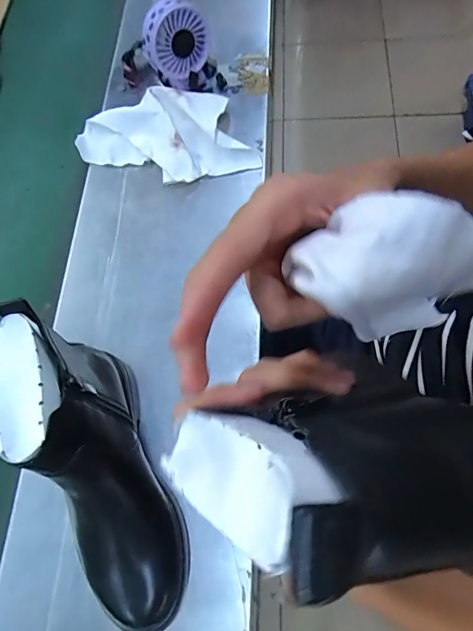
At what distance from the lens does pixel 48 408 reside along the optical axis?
0.282m

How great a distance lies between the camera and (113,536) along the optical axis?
322mm

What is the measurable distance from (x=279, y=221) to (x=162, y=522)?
10.58 inches

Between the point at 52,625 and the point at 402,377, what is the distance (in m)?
0.370

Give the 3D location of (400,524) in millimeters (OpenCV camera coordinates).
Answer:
(54, 69, 137)

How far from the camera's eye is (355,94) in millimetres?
1616

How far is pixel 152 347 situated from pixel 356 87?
1580mm

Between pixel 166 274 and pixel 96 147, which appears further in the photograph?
pixel 96 147

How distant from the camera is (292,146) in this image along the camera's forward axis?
4.680ft

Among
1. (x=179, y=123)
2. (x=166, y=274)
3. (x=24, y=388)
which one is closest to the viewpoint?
(x=24, y=388)

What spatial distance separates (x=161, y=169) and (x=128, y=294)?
16.9 cm

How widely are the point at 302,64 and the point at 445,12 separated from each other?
0.637 m

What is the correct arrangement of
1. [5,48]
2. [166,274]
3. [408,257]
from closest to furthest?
[408,257] < [166,274] < [5,48]

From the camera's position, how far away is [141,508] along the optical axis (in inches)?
12.87

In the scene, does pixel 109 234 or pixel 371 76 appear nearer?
pixel 109 234

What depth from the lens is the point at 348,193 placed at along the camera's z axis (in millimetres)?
198

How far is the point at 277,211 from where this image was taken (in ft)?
0.587

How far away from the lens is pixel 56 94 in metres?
0.939

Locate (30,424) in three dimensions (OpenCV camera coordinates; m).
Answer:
(-0.132, 0.070, 0.274)

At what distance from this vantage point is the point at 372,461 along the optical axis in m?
0.155

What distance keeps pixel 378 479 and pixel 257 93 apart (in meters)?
0.562

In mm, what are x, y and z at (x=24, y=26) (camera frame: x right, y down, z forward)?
(-387, -529, 780)

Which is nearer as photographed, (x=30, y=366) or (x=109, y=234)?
(x=30, y=366)
